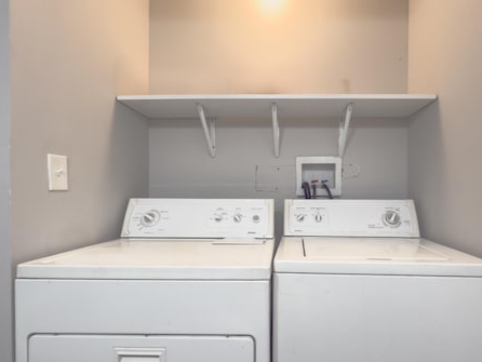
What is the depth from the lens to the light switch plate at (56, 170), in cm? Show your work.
Opposite edges: (56, 154), (57, 191)
Physical size across the line of sight ≈ 13.2 cm
Size in pixels = sqrt((57 - 56)^2 + (191 - 154)^2) = 37 px
Focal length ≈ 310 px
Distance from the camera = focal length * physical size / size in pixels = 310 * 13.2 / 37 = 110.6 cm
